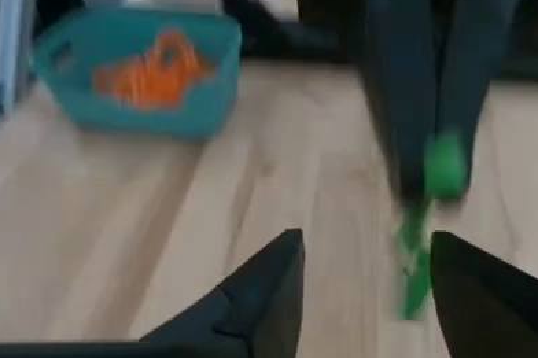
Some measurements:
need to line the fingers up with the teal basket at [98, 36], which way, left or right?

left

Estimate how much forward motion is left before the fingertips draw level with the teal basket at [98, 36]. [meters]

approx. 0.323 m

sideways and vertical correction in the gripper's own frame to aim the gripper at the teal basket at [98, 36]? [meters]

left 0.219 m / up 0.031 m

